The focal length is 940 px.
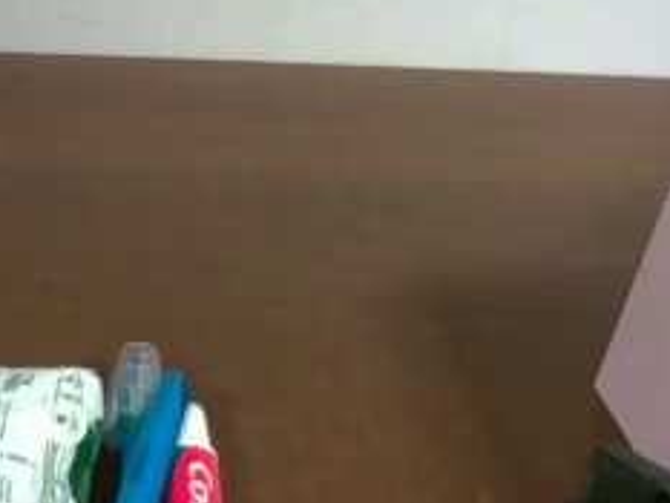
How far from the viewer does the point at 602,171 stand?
21.99 inches

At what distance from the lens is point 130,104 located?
1.799 ft

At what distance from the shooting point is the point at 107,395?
0.343m

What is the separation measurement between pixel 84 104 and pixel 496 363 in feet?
0.936

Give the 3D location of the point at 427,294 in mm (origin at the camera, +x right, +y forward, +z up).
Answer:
(38, 432, -18)

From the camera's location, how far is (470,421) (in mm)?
370

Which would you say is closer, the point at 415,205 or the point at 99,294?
the point at 99,294

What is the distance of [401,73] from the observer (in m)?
0.641

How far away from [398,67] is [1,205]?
308 mm

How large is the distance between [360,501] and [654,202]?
281mm

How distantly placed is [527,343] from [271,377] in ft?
0.370

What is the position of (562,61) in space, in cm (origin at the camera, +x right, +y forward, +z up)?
(14.8, 66.5, 12.9)

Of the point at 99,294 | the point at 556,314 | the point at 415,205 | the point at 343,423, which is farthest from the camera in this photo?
the point at 415,205

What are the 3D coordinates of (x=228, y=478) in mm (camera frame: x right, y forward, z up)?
(-37, 324, -77)

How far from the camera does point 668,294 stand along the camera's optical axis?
13.79 inches

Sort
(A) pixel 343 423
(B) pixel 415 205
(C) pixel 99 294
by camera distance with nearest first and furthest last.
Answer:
(A) pixel 343 423
(C) pixel 99 294
(B) pixel 415 205

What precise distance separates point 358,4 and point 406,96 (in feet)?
0.225

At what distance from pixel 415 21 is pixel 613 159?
0.503 ft

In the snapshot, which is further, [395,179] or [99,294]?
[395,179]

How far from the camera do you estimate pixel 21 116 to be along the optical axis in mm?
519

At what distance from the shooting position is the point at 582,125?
0.604 metres

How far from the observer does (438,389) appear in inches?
15.04
